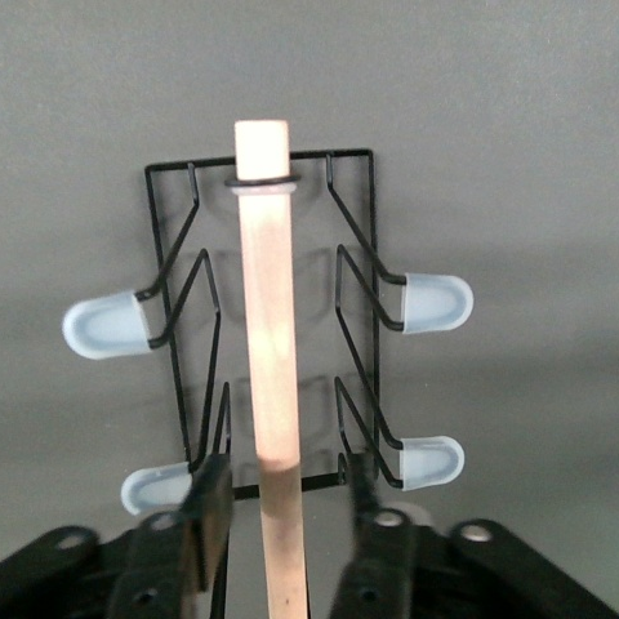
[request] For alignment with the wooden handle at pixel [261, 141], how much vertical motion in the tool frame does the gripper need? Use centimetres. Positive means up.
[reply] +10.9
[request] In the left-right direction, how far is the wooden handle at pixel [261, 141] from the fingers? Use centimetres. Count right as positive.
[reply] -0.5
